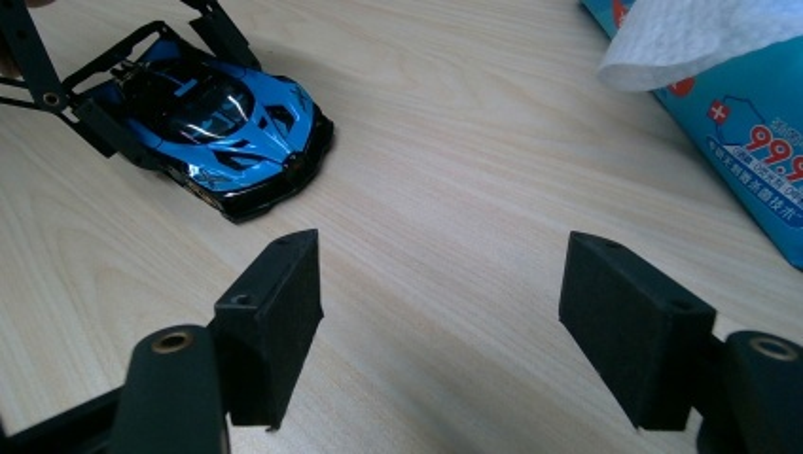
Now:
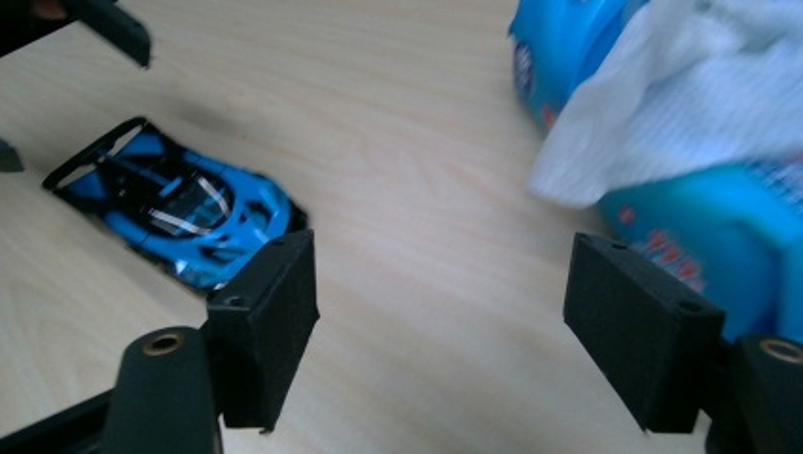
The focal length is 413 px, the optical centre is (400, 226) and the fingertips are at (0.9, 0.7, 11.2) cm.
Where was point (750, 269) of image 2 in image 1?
out of view
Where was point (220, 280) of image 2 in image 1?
[237, 187]
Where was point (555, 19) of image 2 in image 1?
out of view
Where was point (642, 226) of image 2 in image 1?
[738, 124]
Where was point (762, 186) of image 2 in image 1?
out of view
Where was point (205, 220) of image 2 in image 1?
[222, 124]
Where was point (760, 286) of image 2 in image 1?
out of view
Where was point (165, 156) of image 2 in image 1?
[181, 58]
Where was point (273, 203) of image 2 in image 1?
[296, 106]
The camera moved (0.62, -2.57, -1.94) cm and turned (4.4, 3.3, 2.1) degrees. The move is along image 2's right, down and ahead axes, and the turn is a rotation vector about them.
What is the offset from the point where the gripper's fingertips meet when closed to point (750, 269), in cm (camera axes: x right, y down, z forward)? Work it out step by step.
In image 1: out of view, so can't triangulate
Depth ~ 12.0 cm
Right of the camera = (x - centre x) * depth / focal length = (750 - 400) * 12.0 / 413 = 10.2 cm
Down from the camera = (y - centre y) * depth / focal length = (269 - 226) * 12.0 / 413 = 1.2 cm
From the fingertips = (right, down, depth) - fingertips = (10.2, 1.2, 12.0) - (0.9, 0.7, 11.2) = (9.3, 0.5, 0.8) cm
Between the fingers? no
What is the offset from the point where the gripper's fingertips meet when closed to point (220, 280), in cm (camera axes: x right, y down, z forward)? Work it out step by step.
In image 1: (237, 187)
Lens distortion: small
Without the rotation = (237, 187) rotated by (-4.4, -3.3, -2.1) degrees = (209, 225)
Disparity in y = 225 - 280 = -55 px
Pixels from centre = 225 - 226 = -1 px
Depth = (focal length * move down - pixels from centre * move ahead) / disparity = (413 * (-2.57) - (-1) * (-1.94)) / (-55) = (-1061.41 - 1.94) / (-55) = -1063.35 / (-55) = 19.3 cm
Right of the camera = (x - centre x) * depth / focal length = (220 - 400) * 19.3 / 413 = -8.4 cm
Down from the camera = (y - centre y) * depth / focal length = (280 - 226) * 19.3 / 413 = 2.5 cm
From the fingertips = (right, down, depth) - fingertips = (-8.4, 2.5, 19.3) - (0.9, 0.7, 11.2) = (-9.3, 1.8, 8.1) cm
Between the fingers? no
